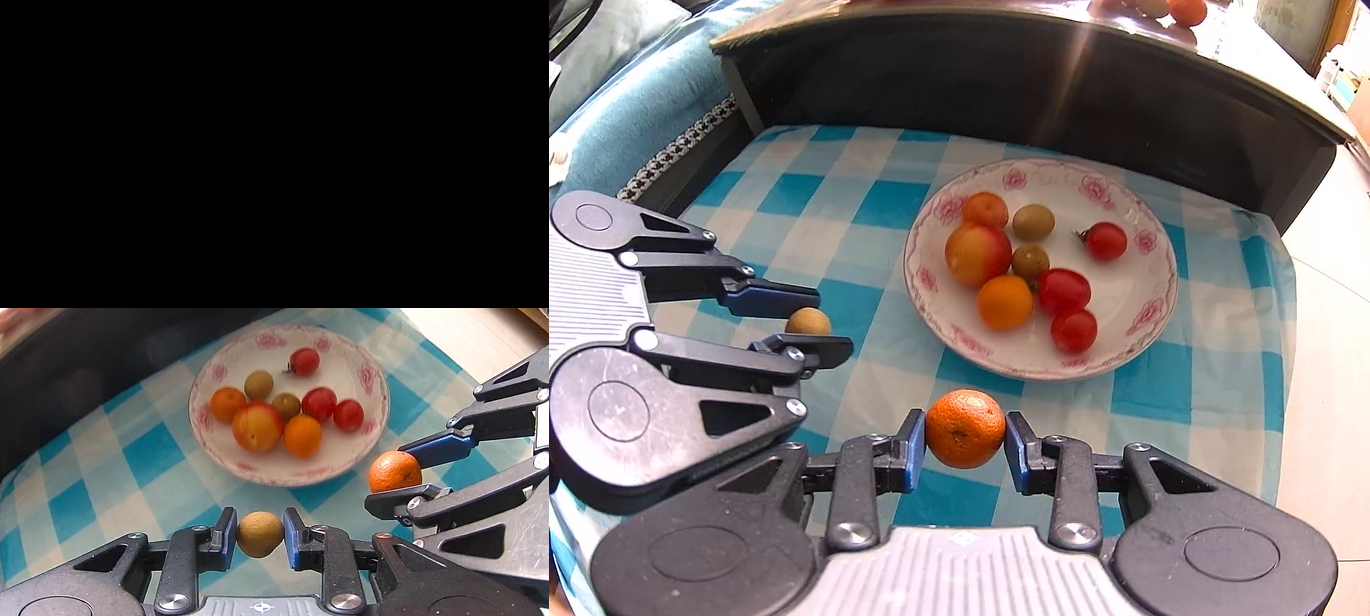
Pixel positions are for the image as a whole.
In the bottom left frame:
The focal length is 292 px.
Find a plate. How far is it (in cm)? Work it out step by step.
Position in the image: (376, 403)
Endpoints: (188, 401), (389, 411)
Size in pixels = sqrt((389 - 188)**2 + (411 - 401)**2) = 201 px
True size ~ 17.3 cm
Depth = focal length * true size / size in pixels = 292 * 17.3 / 201 = 25.1 cm
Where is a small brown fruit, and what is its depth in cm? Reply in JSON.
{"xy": [259, 535], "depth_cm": 13.0}
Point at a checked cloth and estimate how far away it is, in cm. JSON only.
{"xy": [114, 458], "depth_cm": 27.2}
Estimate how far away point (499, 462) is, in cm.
20.9
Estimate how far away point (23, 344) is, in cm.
18.5
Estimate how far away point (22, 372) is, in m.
0.21
